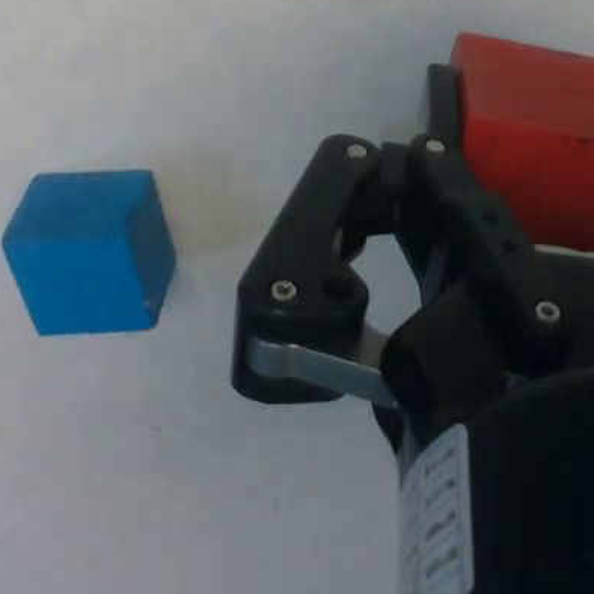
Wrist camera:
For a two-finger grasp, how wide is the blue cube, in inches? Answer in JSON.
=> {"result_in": 2.9}
